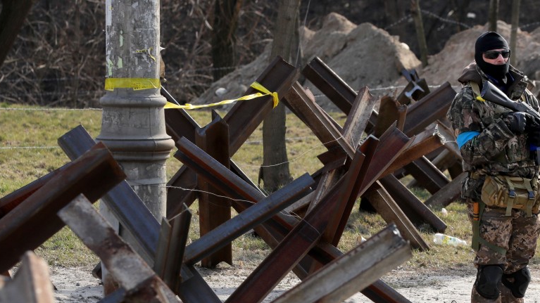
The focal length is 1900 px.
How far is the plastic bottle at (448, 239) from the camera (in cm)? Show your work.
Edges: (433, 238), (468, 244)
True size ~ 39.7 cm
Apparent size = sqrt((468 - 433)**2 + (244 - 238)**2) = 36 px
Distance = focal length * true size / apparent size = 1900 * 39.7 / 36 = 2095.3 cm
